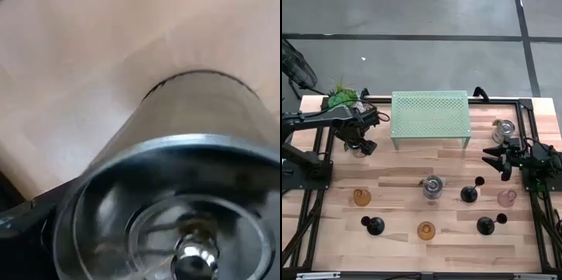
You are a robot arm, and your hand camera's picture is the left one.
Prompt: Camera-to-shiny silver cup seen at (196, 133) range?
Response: 2.2 in.

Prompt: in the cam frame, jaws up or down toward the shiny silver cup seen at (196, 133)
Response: Up.

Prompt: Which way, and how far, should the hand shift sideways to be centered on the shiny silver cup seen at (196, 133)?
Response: 0.2 in left.

